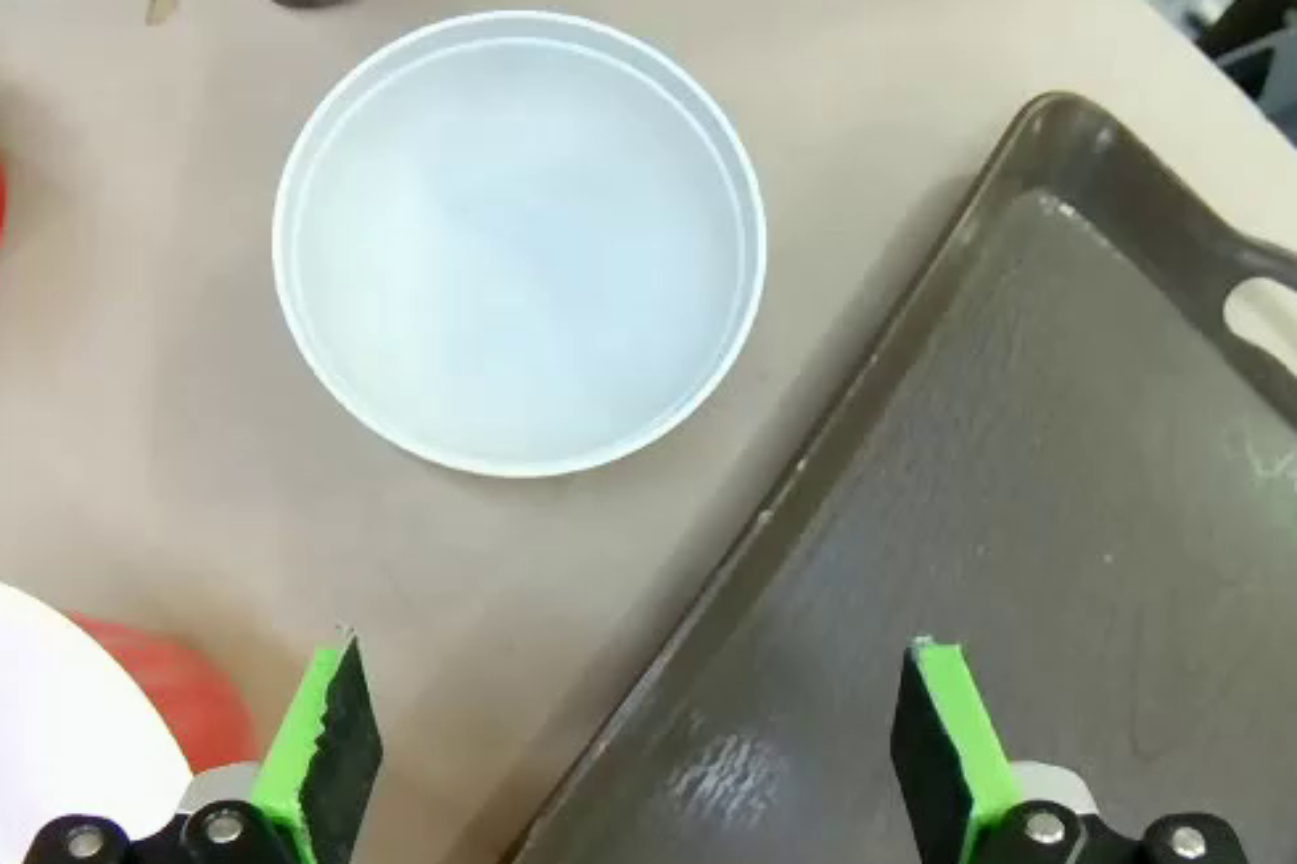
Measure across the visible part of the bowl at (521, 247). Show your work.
Actual span ~ 11.2 cm
Opposite edges: (273, 244), (764, 244)
Span in pixels = 764 - 273 = 491 px
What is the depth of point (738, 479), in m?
0.26
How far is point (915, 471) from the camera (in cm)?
26.1
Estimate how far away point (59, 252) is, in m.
0.24
